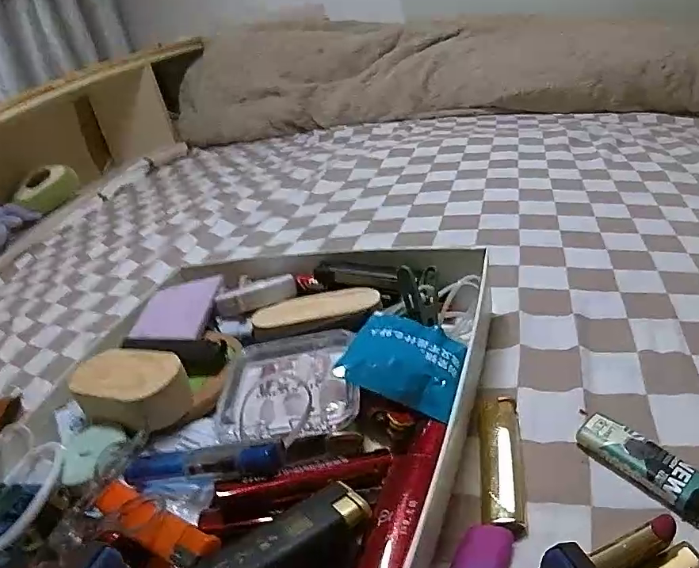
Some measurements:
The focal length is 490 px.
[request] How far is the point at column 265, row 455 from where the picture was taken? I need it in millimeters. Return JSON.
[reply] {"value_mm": 190}
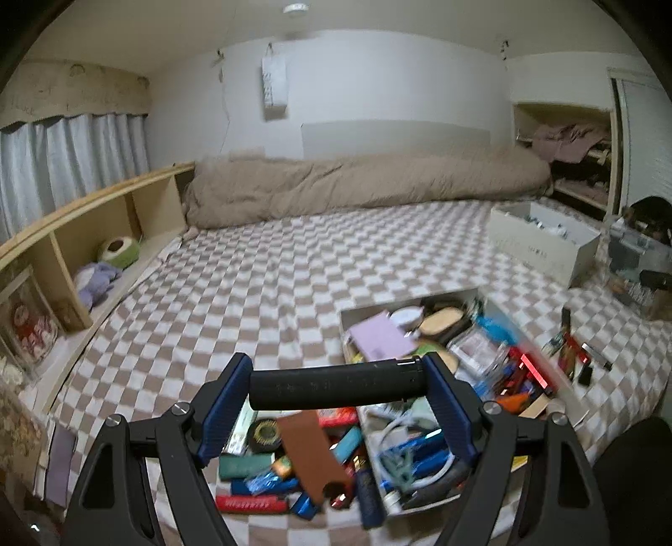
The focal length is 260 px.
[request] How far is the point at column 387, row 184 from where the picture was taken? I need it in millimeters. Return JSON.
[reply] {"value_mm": 1029}
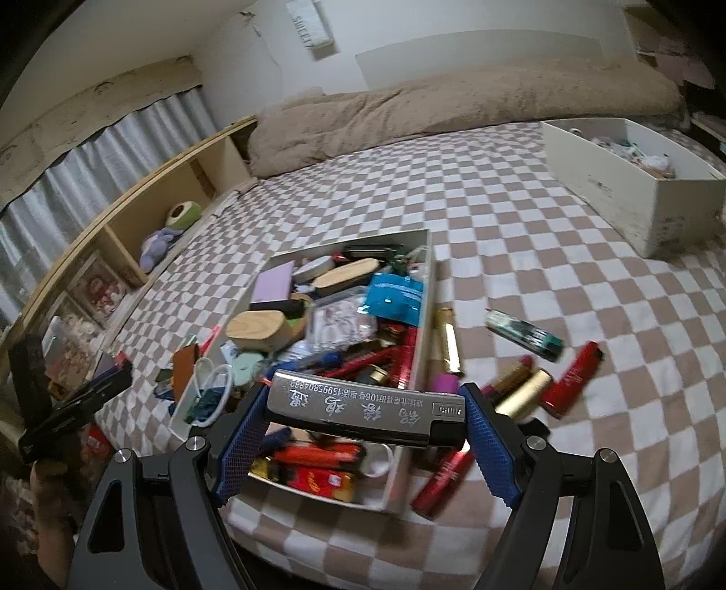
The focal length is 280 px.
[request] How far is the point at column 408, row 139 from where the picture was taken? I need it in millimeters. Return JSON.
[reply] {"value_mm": 848}
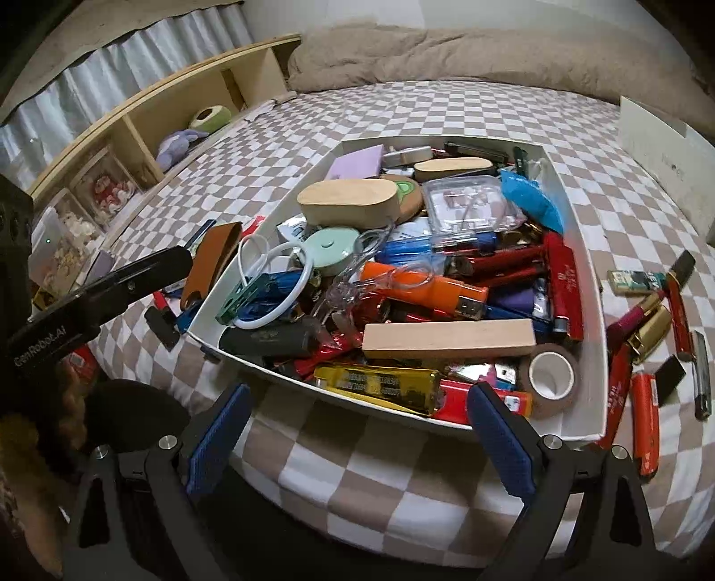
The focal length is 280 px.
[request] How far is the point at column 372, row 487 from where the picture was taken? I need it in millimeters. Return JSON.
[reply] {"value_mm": 138}
